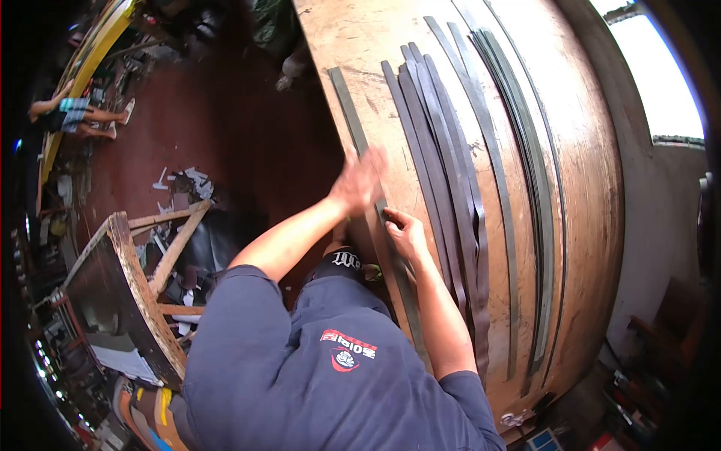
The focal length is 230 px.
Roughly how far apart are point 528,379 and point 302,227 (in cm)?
134.1

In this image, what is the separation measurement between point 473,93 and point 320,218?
1.684 feet

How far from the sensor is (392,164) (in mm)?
527

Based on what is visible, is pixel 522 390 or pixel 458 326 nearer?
pixel 458 326

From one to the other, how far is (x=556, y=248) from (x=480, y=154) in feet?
1.626

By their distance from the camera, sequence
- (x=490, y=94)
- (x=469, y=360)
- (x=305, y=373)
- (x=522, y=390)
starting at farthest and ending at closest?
1. (x=522, y=390)
2. (x=490, y=94)
3. (x=469, y=360)
4. (x=305, y=373)

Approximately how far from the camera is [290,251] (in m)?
0.380

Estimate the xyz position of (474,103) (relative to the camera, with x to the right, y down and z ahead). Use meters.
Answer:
(0.294, -0.341, 0.498)

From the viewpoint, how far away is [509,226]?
1.894 feet

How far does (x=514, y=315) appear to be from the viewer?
0.644 m

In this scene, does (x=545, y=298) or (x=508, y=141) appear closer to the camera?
(x=508, y=141)

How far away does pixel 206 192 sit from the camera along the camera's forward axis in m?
1.309

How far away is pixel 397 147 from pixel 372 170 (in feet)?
0.328

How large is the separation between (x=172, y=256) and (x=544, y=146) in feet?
5.187

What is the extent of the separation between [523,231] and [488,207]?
6.69 inches

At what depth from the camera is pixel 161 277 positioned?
2.279 feet

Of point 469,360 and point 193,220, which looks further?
point 193,220

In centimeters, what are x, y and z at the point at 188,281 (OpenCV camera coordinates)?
(-115.8, 32.8, 117.2)

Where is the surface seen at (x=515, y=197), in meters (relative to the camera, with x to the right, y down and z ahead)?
(0.440, -0.099, 0.562)

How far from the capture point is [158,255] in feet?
4.526

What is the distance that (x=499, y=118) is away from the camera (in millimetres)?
512

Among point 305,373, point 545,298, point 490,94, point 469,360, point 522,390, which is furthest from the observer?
point 522,390

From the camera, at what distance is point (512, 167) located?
54.5 centimetres
